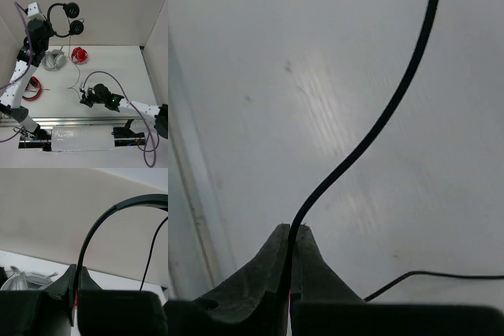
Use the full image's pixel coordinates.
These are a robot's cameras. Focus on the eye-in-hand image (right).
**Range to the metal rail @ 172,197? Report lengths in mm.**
I'd estimate 277 mm.

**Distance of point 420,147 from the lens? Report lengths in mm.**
Point 420,147 sits about 279 mm away.

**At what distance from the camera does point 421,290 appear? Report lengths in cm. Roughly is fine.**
Approximately 26 cm.

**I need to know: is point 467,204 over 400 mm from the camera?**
no

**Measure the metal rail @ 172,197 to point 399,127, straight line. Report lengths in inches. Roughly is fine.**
7 in or so.

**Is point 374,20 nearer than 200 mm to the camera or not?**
no

